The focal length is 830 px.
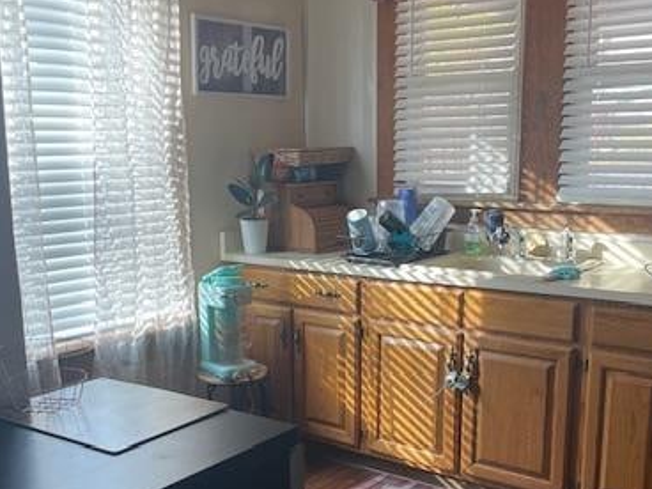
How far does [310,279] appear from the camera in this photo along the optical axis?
345 centimetres

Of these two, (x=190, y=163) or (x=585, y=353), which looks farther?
(x=190, y=163)

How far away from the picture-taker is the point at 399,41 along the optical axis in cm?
381

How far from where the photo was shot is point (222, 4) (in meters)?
3.63

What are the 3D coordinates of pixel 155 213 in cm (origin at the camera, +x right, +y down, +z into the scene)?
(-69, -12, 334)

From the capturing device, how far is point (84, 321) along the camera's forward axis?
123 inches

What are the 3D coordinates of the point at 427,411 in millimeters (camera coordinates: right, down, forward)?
(394, 649, 3192)

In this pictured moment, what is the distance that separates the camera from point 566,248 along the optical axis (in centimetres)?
337

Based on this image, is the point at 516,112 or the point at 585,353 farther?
the point at 516,112

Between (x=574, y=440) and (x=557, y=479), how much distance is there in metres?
0.16

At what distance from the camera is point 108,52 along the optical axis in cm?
310

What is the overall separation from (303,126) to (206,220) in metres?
0.82

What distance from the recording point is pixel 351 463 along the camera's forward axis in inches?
140

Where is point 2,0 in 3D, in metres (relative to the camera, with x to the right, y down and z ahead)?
(-1.05, -0.79, 2.74)

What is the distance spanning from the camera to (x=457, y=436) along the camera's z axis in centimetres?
314

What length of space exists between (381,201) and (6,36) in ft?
5.66

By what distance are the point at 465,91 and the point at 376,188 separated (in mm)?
613

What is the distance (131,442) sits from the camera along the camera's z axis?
62.5 inches

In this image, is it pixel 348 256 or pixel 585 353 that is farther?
pixel 348 256

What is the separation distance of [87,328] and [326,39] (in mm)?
1827

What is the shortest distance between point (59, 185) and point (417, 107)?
1629 mm
